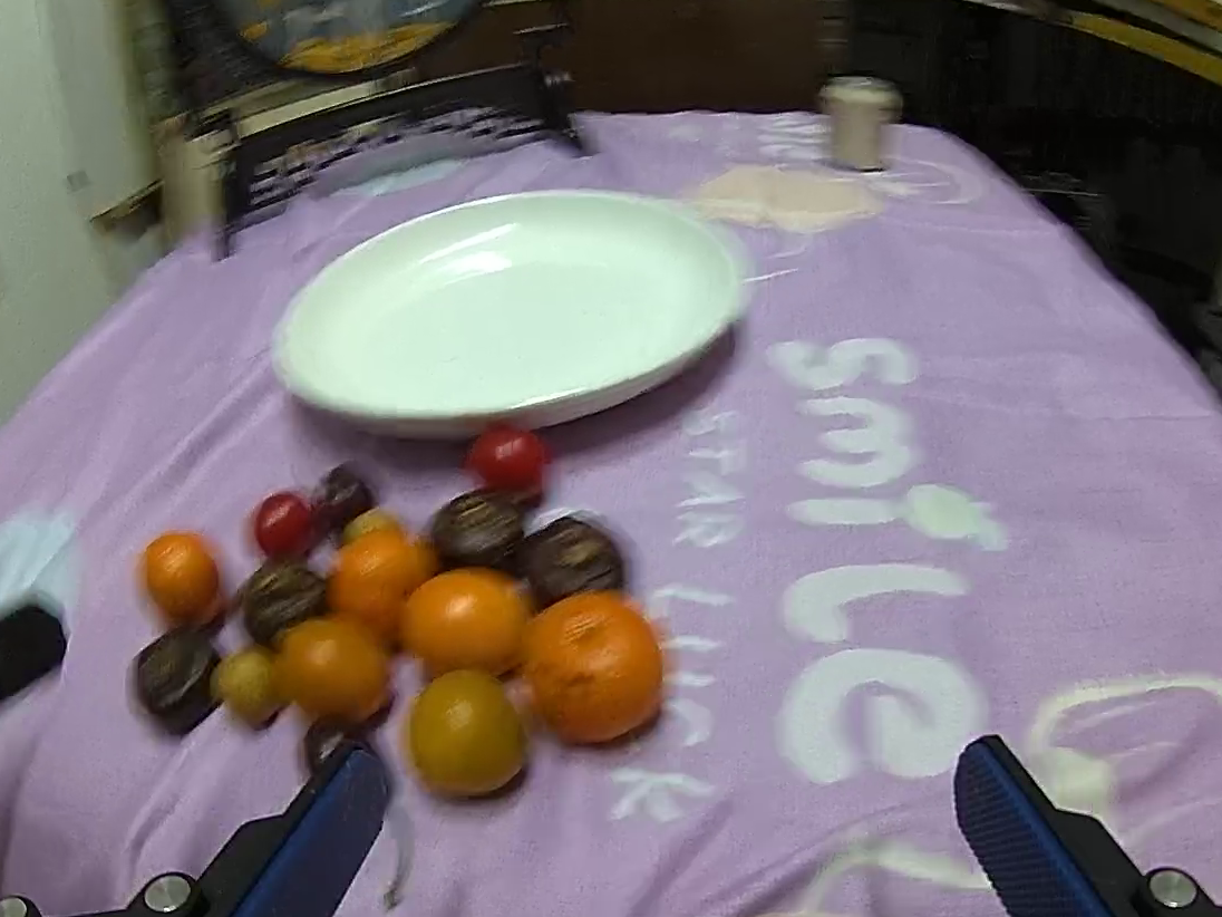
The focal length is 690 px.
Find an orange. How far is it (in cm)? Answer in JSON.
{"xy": [592, 659], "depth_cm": 18.6}
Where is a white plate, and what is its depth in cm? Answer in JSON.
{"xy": [517, 307], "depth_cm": 36.6}
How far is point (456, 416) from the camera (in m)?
0.255
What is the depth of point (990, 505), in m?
0.261
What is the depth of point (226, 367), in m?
0.355
